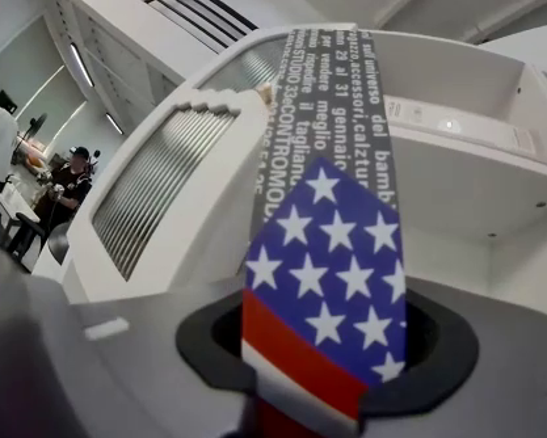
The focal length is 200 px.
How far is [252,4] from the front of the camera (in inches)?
74.71

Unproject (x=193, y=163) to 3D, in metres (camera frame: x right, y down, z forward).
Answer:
(-0.101, -0.065, 0.242)

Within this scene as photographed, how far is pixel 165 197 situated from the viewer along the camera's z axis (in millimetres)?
238

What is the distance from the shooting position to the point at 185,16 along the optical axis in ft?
5.707

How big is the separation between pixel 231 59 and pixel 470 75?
0.538 m

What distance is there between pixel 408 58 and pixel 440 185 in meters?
0.324

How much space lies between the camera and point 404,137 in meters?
0.162

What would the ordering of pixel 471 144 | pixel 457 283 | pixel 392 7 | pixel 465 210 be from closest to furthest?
pixel 471 144 → pixel 465 210 → pixel 457 283 → pixel 392 7

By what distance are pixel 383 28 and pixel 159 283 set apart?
4.297 meters

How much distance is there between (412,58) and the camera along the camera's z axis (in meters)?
0.262

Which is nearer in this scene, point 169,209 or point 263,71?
point 169,209

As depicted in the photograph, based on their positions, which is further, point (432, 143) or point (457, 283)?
point (457, 283)

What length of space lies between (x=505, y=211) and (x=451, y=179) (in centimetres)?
11.1

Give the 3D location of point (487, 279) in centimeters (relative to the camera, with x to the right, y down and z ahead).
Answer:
(37.1, 14.0, 23.3)

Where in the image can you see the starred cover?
(327, 300)

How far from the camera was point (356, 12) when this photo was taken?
1.977 metres

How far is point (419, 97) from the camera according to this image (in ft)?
1.085

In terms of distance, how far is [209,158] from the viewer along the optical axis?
221 mm
